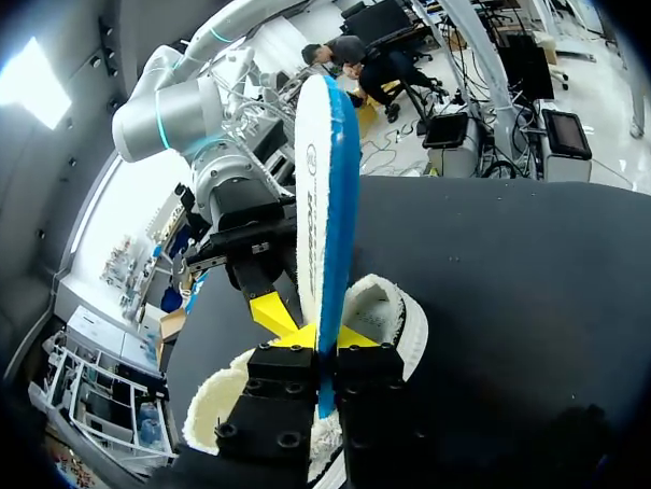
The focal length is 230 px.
nearest pick (the surface at x=164, y=312, the surface at x=277, y=164) = The surface at x=277, y=164.
the surface at x=294, y=372 depth from viewpoint = 72 millimeters.
nearest pick (the surface at x=336, y=235, the surface at x=179, y=337) = The surface at x=336, y=235.
true distance the surface at x=171, y=320 to the surface at x=421, y=65 = 3899 millimeters.
nearest pick (the surface at x=171, y=320, the surface at x=421, y=65) = The surface at x=171, y=320.
the surface at x=336, y=235 → the surface at x=294, y=372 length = 51 millimeters.
